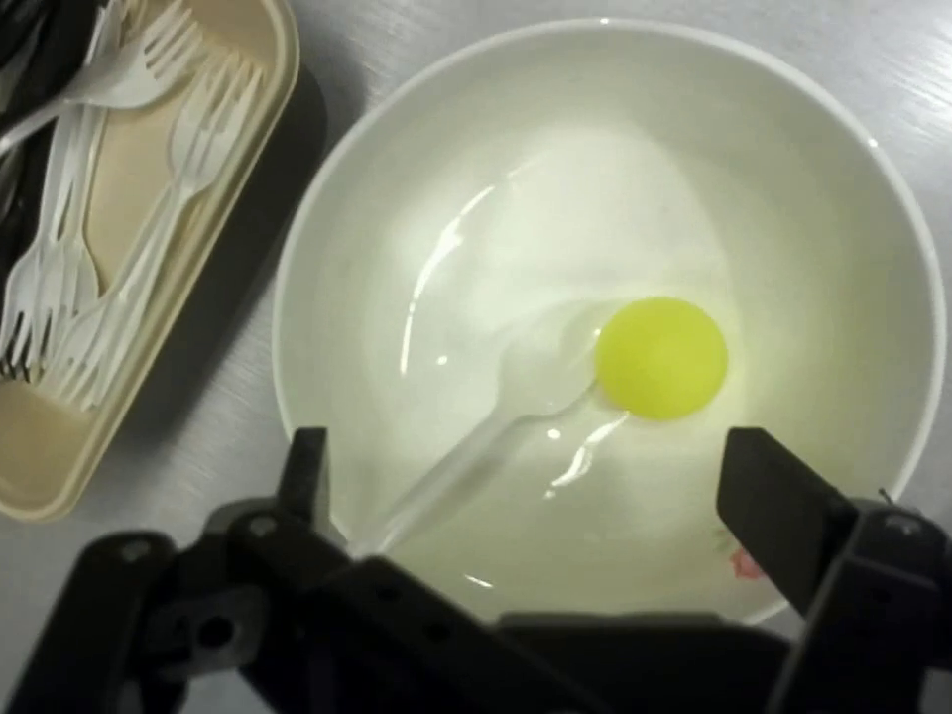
Does the yellow-green ball measure less than 3.6 inches from side to side? (yes/no) Yes.
